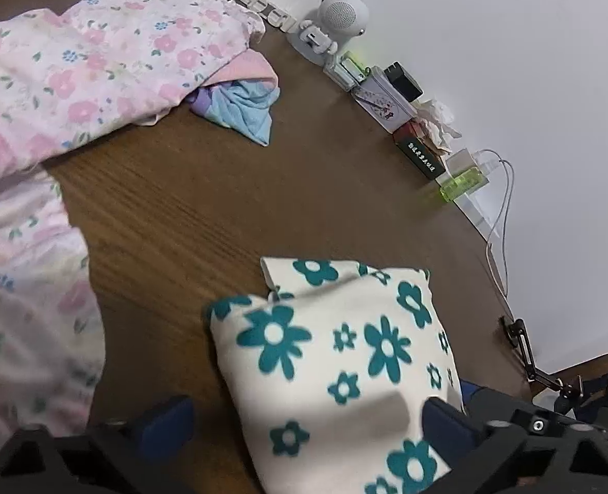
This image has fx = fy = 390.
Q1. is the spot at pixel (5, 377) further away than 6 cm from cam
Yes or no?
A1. yes

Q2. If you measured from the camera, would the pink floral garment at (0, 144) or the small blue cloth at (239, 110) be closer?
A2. It looks like the pink floral garment is nearer.

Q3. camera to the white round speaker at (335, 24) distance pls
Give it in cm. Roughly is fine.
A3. It's about 54 cm away.

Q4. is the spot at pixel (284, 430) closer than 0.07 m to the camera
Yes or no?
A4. no

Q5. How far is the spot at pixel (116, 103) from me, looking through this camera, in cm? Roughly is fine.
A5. The spot at pixel (116, 103) sits about 19 cm away.

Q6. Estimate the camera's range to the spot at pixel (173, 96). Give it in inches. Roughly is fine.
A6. Depth: 9 in.

